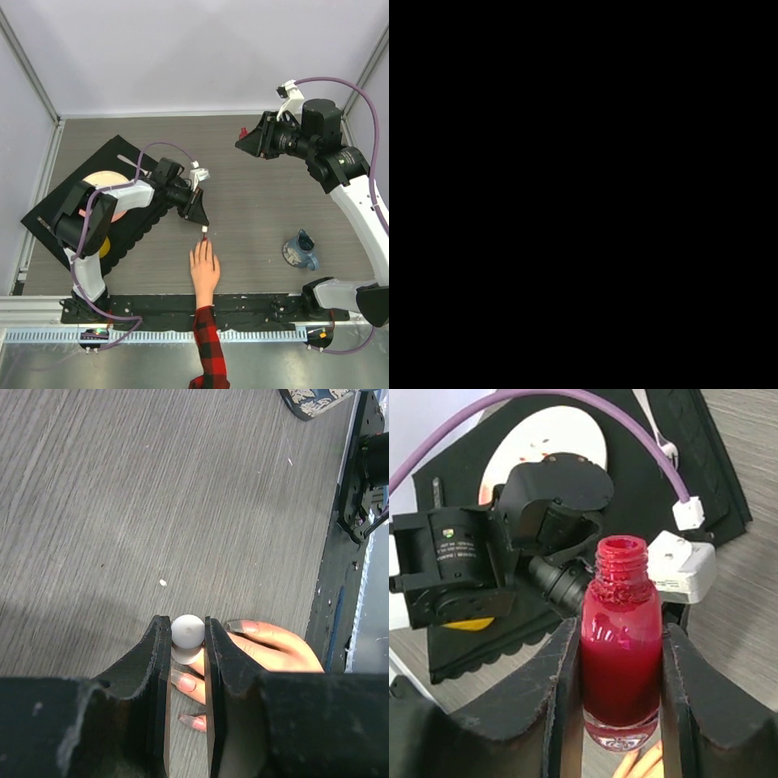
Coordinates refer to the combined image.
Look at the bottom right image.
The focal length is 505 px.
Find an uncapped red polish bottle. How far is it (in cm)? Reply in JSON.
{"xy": [620, 649], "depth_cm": 11.6}
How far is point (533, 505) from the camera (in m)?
0.33
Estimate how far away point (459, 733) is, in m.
0.04
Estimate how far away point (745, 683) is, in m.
0.47
